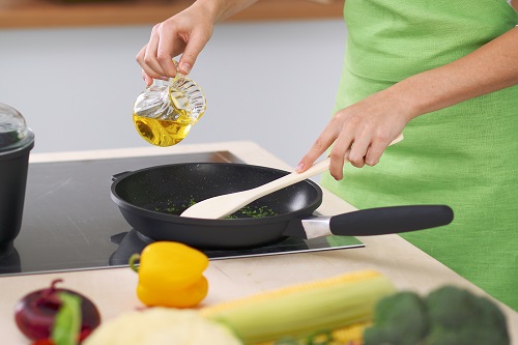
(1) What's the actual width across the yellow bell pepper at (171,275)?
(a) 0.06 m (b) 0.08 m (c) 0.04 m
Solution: b
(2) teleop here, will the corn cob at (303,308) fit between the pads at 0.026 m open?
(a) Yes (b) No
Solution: b
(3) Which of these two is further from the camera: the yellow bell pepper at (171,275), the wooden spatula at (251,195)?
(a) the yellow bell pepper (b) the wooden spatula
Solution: b
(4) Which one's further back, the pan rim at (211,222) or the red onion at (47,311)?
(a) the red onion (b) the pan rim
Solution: b
